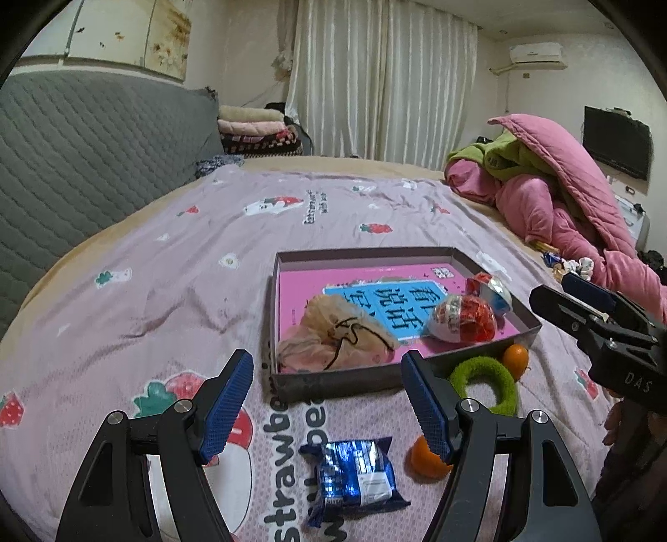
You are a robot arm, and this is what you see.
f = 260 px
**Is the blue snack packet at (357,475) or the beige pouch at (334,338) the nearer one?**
The blue snack packet

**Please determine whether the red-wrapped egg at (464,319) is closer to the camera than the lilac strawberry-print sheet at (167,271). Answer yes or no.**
Yes

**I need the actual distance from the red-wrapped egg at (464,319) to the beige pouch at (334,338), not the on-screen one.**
126 mm

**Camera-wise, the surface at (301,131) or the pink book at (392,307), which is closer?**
The pink book at (392,307)

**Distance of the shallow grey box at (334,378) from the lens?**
191 mm

